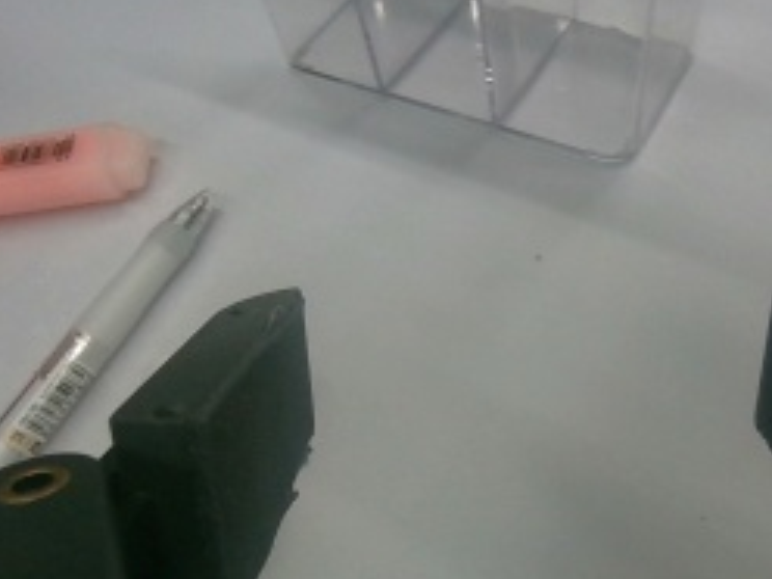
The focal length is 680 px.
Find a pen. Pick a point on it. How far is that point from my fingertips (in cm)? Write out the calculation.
Where the fingertips would meet: at (541, 375), depth ≈ 11.2 cm
Pen: at (20, 437), depth ≈ 16.1 cm
Forward = object depth - fingertip depth = 16.1 - 11.2 = 4.9 cm
Right of the fingertips ≈ -12.1 cm
Down from the fingertips ≈ 1.8 cm
Straight-line distance = √(forward² + right² + down²) = √(4.9² + (-12.1)² + 1.8²) = 13.2 cm
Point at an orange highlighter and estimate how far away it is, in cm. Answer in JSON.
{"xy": [79, 166], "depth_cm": 19.5}
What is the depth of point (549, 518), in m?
0.143
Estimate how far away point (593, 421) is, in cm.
15.3
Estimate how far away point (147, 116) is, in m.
0.227
